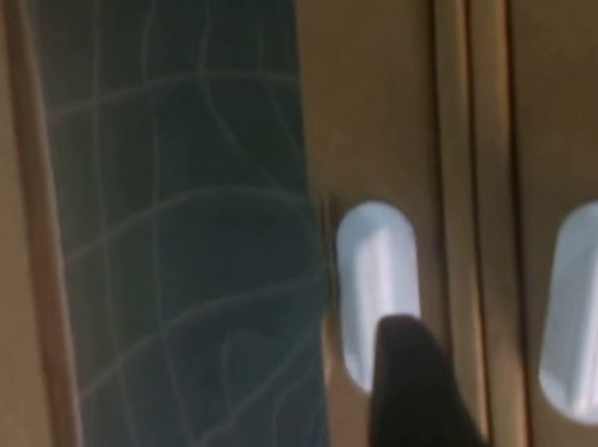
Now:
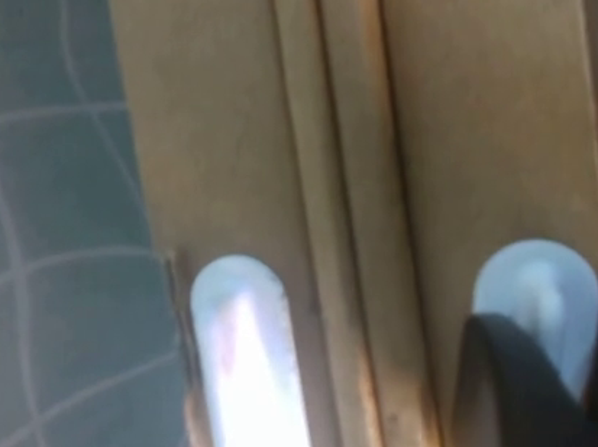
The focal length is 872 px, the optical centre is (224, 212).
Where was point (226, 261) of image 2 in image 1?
[368, 205]
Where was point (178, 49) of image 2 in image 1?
[340, 50]
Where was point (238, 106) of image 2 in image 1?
[381, 94]
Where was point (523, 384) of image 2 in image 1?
on the gripper
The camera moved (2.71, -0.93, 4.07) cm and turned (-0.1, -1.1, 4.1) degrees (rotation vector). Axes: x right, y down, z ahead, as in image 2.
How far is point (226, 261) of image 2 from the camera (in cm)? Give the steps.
Same point in image 1: (368, 205)
Lens distortion: small
With the camera's turn undone = (368, 205) rotated by (0.1, 1.1, -4.1) degrees = (384, 193)
Shift in x = 384 - 226 = 158 px
Pixels from centre = 384 - 224 = 160 px
Depth = (focal length * move right - pixels from centre * move ahead) / shift = (872 * 2.71 - 160 * 4.07) / 158 = (2363.12 - 651.2) / 158 = 1711.92 / 158 = 10.8 cm
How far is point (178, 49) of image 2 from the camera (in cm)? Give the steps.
Same point in image 1: (340, 50)
Lens distortion: small
With the camera's turn undone = (340, 50) rotated by (0.1, 1.1, -4.1) degrees = (345, 39)
Shift in x = 345 - 178 = 167 px
Pixels from centre = 345 - 224 = 121 px
Depth = (focal length * move right - pixels from centre * move ahead) / shift = (872 * 2.71 - 121 * 4.07) / 167 = (2363.12 - 492.47) / 167 = 1870.65 / 167 = 11.2 cm
